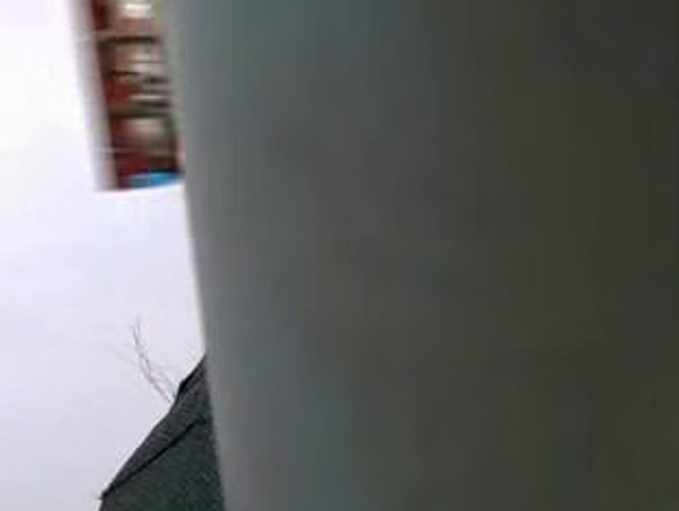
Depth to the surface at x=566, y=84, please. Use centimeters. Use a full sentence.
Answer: The depth of the surface at x=566, y=84 is 4.8cm.
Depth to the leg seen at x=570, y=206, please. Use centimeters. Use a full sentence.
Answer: The depth of the leg seen at x=570, y=206 is 5.0cm.
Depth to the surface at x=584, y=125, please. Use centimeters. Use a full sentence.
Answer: The depth of the surface at x=584, y=125 is 4.8cm.
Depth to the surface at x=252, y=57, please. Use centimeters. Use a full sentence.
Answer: The depth of the surface at x=252, y=57 is 5.0cm.
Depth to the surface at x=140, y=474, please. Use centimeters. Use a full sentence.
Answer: The depth of the surface at x=140, y=474 is 8.2cm.
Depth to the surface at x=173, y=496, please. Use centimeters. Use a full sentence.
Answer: The depth of the surface at x=173, y=496 is 7.5cm.
